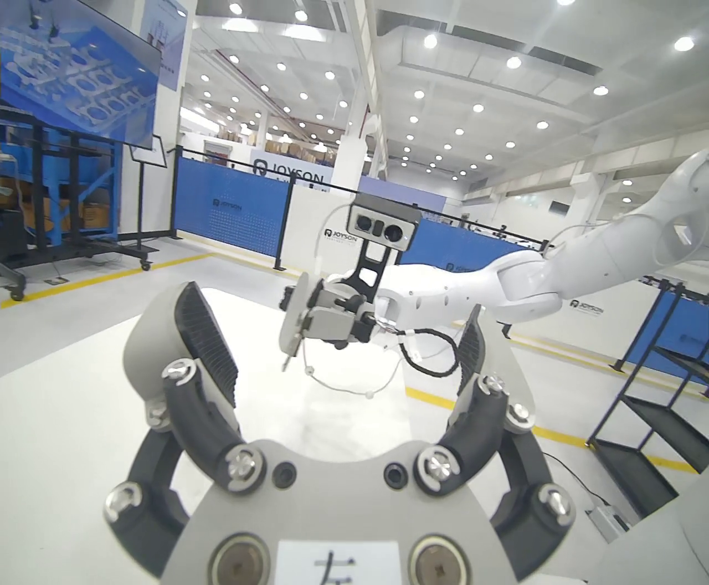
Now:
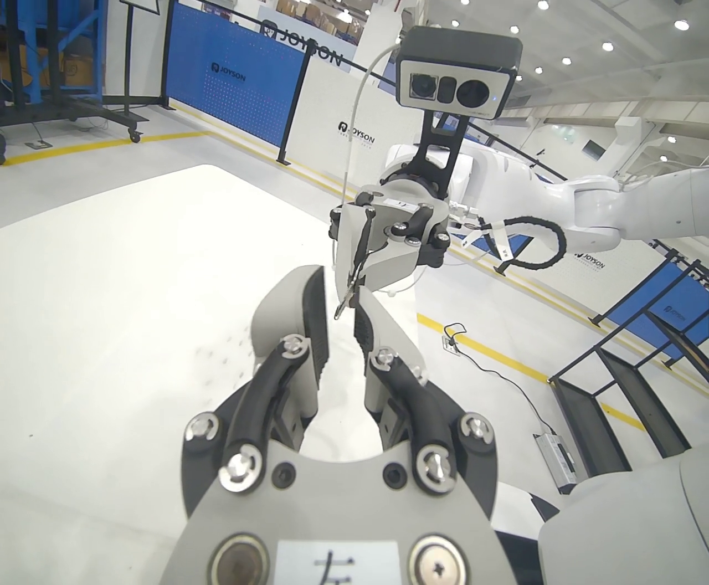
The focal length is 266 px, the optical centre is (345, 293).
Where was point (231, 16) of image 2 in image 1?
[228, 163]
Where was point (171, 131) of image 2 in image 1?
[179, 257]
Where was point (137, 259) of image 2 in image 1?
hidden
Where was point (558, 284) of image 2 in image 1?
[566, 337]
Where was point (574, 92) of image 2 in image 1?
[522, 167]
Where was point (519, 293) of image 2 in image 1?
[531, 355]
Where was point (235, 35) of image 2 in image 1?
[231, 176]
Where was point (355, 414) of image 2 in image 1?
hidden
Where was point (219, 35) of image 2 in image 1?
[218, 178]
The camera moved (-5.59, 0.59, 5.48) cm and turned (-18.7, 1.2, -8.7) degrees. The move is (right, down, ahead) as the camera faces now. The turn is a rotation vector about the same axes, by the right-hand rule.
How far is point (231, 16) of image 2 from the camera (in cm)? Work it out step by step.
Same point in image 1: (228, 163)
Lens distortion: too large to triangulate
Depth by eye ≈ 252.7 cm
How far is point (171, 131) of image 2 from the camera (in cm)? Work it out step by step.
Same point in image 1: (179, 257)
Lens distortion: too large to triangulate
Depth by eye ≈ 250.2 cm
